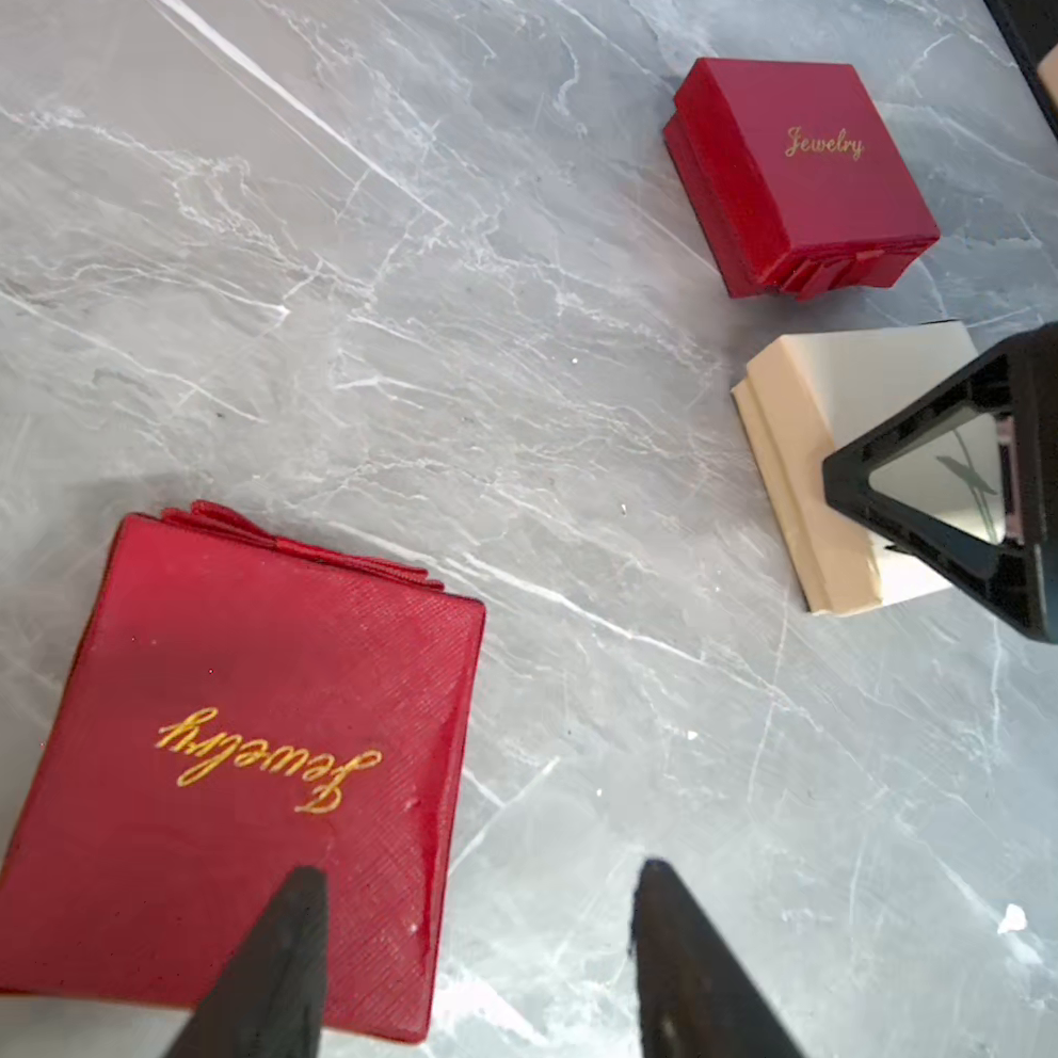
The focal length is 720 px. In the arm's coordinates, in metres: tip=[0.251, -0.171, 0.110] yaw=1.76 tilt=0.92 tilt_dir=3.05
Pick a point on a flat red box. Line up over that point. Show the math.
Flat red box: pixel (238, 751)
Where the gripper would land: (383, 869)
Gap right in the image ≈ -0.031 m
Gap up in the image ≈ 0.022 m
Image right, in the arm's axes = (cos(yaw), sin(yaw)) = (cos(1.76), sin(1.76)) = (-0.188, 0.982)
Image up, in the arm's axes = (-sin(yaw), cos(yaw)) = (-0.982, -0.188)
Move = gap right × image right + gap up × image up = -0.031 × (-0.188, 0.982) + 0.022 × (-0.982, -0.188) = (-0.016, -0.035) m
Goal = tip + move = (0.251, -0.171) + (-0.016, -0.035) = (0.235, -0.206) m
Distance to move = √((-0.016)² + (-0.035)²) = 0.038 m
Already lined up (within 0.02 m)? 0.038 ≥ 0.02, so no
